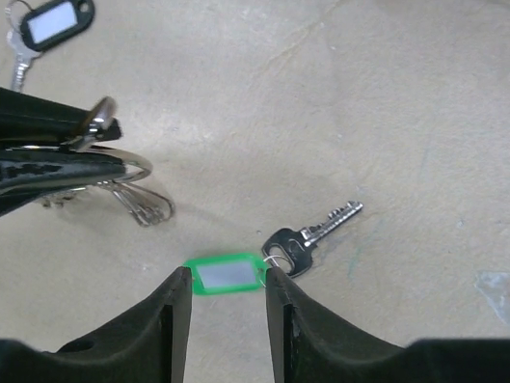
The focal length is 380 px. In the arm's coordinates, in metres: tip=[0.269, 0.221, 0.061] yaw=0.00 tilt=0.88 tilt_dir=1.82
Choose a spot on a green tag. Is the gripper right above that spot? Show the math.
Green tag: pixel (234, 272)
Going straight down, the gripper lands at: (255, 261)
Gap right in the picture: about -0.011 m
Gap up in the picture: about -0.006 m
Picture right, in the arm's axes = (cos(yaw), sin(yaw)) = (cos(0.00), sin(0.00)) = (1.000, 0.000)
Picture up, in the arm's axes = (-sin(yaw), cos(yaw)) = (0.000, 1.000)
Move = gap right * picture right + gap up * picture up = -0.011 * (1.000, 0.000) + (-0.006) * (0.000, 1.000) = (-0.011, -0.006) m
New position = tip + move = (0.269, 0.221) + (-0.011, -0.006) = (0.258, 0.215) m
Length of the move = sqrt((-0.011)^2 + (-0.006)^2) = 0.013 m
Lined up (within 0.02 m)? 0.013 < 0.02, so yes
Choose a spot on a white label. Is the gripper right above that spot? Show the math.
White label: pixel (58, 19)
Going straight down, the gripper lands at: (255, 261)
Gap right in the picture: about -0.112 m
Gap up in the picture: about 0.135 m
Picture right, in the arm's axes = (cos(yaw), sin(yaw)) = (cos(0.00), sin(0.00)) = (1.000, 0.000)
Picture up, in the arm's axes = (-sin(yaw), cos(yaw)) = (0.000, 1.000)
Move = gap right * picture right + gap up * picture up = -0.112 * (1.000, 0.000) + 0.135 * (0.000, 1.000) = (-0.112, 0.135) m
New position = tip + move = (0.269, 0.221) + (-0.112, 0.135) = (0.157, 0.356) m
Length of the move = sqrt((-0.112)^2 + 0.135^2) = 0.175 m
Lined up (within 0.02 m)? 0.175 >= 0.02, so no
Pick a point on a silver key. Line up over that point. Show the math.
Silver key: pixel (24, 55)
Going straight down, the gripper lands at: (255, 261)
Gap right in the picture: about -0.139 m
Gap up in the picture: about 0.119 m
Picture right, in the arm's axes = (cos(yaw), sin(yaw)) = (cos(0.00), sin(0.00)) = (1.000, 0.000)
Picture up, in the arm's axes = (-sin(yaw), cos(yaw)) = (0.000, 1.000)
Move = gap right * picture right + gap up * picture up = -0.139 * (1.000, 0.000) + 0.119 * (0.000, 1.000) = (-0.139, 0.119) m
New position = tip + move = (0.269, 0.221) + (-0.139, 0.119) = (0.130, 0.340) m
Length of the move = sqrt((-0.139)^2 + 0.119^2) = 0.183 m
Already lined up (within 0.02 m)? 0.183 >= 0.02, so no
